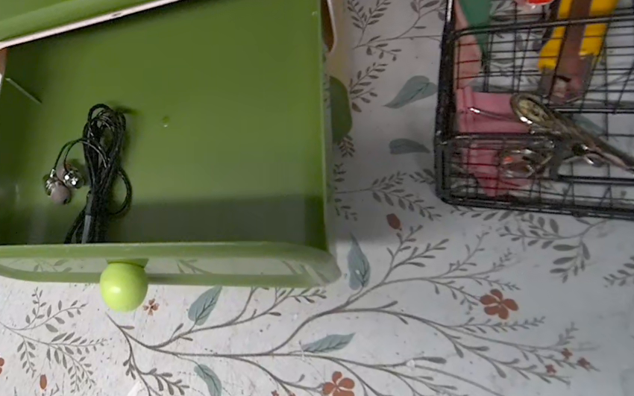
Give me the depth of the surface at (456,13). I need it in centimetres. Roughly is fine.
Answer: 30 cm
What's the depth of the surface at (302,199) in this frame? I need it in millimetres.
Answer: 263 mm
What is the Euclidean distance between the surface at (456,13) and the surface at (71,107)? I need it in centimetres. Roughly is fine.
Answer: 23 cm
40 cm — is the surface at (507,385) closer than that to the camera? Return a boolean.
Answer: true
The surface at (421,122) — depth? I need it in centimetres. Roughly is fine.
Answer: 36 cm
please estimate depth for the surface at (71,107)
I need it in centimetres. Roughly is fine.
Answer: 30 cm
